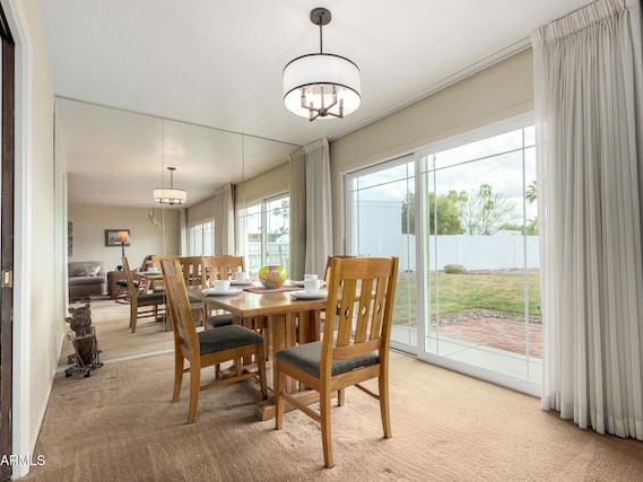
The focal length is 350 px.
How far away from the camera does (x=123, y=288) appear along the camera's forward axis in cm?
373

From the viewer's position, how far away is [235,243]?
4352mm

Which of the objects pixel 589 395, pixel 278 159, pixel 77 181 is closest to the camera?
pixel 589 395

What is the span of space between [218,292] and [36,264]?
3.49 ft

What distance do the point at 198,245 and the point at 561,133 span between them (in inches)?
141

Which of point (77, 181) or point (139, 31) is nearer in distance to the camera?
point (139, 31)

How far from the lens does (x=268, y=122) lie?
4018 mm

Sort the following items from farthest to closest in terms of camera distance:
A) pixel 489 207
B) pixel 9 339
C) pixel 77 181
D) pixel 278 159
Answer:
pixel 278 159, pixel 77 181, pixel 489 207, pixel 9 339

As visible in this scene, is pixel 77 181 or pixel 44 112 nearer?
pixel 44 112

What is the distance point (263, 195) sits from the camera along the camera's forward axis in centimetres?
458

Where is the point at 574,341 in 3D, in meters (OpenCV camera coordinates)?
(1.55, 0.62, 2.13)

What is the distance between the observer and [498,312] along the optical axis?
2840 millimetres

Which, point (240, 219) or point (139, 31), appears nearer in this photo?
point (139, 31)

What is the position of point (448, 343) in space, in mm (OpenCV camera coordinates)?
(1161, 942, 3194)

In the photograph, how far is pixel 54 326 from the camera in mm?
3088

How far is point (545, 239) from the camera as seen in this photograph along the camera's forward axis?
2296 millimetres

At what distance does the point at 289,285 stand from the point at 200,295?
0.81 m

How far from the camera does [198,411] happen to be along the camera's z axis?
7.57 feet

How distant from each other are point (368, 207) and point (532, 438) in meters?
2.70

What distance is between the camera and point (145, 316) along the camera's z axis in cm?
378

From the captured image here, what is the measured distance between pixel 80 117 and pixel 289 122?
2079 mm

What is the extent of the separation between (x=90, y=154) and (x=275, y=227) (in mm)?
2188

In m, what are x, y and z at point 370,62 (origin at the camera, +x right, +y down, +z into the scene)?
(0.39, -1.43, 2.80)
